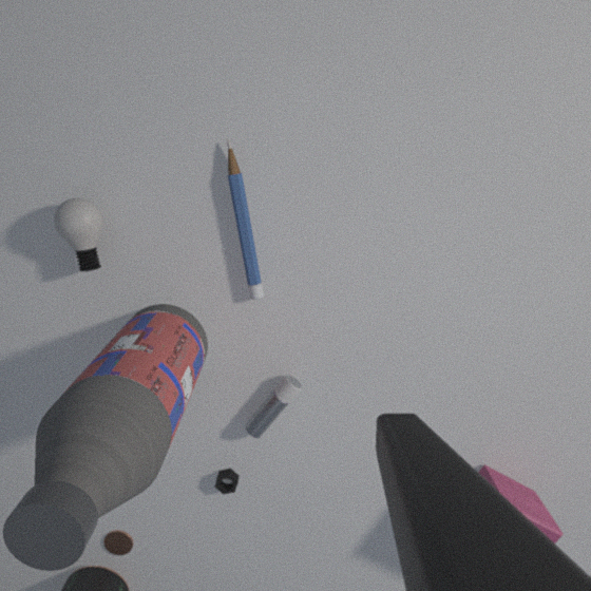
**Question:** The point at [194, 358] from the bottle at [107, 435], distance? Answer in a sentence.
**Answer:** A straight line from the point at [194, 358] to the bottle at [107, 435] would be 10.7cm long.

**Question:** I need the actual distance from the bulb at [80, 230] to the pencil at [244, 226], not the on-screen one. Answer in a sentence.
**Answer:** As the crow flies, the bulb at [80, 230] to the pencil at [244, 226] is 9.9cm.

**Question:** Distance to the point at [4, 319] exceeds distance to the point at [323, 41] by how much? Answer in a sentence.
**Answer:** Relative to the point at [323, 41], the point at [4, 319] is further back by 5.3cm.

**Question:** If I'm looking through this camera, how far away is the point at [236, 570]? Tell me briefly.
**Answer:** The point at [236, 570] appears at a camera distance of 42.9cm.

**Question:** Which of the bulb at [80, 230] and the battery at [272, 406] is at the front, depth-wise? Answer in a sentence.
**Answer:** Of the two, the bulb at [80, 230] and the battery at [272, 406], the one nearest the camera is the bulb.

